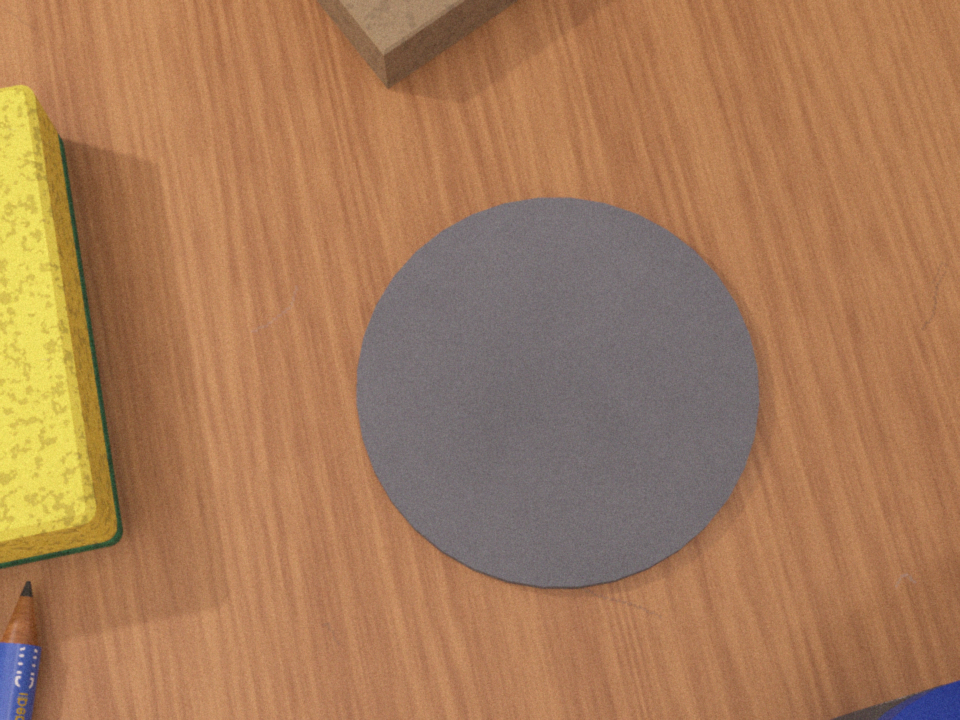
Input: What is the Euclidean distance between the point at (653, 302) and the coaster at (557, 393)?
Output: 3.5 cm
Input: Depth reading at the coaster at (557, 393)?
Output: 41.6 cm
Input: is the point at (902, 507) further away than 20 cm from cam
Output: yes
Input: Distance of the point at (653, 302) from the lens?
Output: 42.2 cm
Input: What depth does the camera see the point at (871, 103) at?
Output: 44.2 cm
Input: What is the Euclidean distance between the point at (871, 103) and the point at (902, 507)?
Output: 10.9 cm
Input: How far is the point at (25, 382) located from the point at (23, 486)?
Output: 2.5 cm
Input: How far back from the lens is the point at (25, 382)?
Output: 38.6 cm
